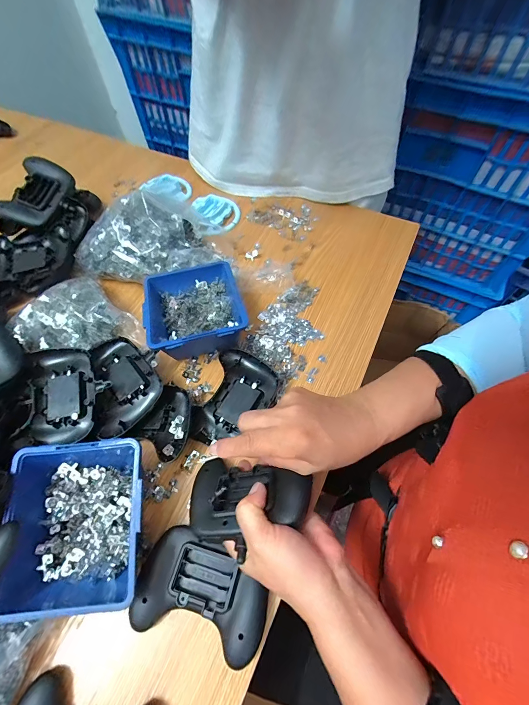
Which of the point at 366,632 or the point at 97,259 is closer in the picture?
the point at 366,632

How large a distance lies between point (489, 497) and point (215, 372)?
0.305m

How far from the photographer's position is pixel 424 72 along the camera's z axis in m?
0.637

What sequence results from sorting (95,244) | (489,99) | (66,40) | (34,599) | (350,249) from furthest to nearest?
(66,40)
(489,99)
(350,249)
(95,244)
(34,599)

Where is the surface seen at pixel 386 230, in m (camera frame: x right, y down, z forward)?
(0.219, -0.217, 0.566)

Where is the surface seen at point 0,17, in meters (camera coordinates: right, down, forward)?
(-0.847, -1.068, 1.038)

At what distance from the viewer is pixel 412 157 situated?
733 millimetres

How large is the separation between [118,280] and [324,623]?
1.601 ft

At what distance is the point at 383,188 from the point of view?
59.2cm

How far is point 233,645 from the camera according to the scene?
9.96 inches

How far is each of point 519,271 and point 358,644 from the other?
110.0cm

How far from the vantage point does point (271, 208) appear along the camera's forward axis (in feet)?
1.893

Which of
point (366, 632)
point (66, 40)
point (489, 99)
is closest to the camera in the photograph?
point (366, 632)

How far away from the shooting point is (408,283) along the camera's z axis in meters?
0.997

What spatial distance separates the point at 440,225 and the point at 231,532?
3.037ft

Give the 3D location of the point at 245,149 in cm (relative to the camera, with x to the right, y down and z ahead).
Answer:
(-3.3, -34.6, 54.7)

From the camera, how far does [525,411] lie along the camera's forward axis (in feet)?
0.684

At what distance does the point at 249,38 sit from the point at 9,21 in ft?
3.966

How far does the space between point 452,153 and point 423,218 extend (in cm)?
17.4

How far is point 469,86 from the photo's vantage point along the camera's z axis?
615mm

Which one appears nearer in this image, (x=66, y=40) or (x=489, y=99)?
(x=489, y=99)

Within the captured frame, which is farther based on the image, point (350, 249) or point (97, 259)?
point (350, 249)

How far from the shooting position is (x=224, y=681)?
250mm
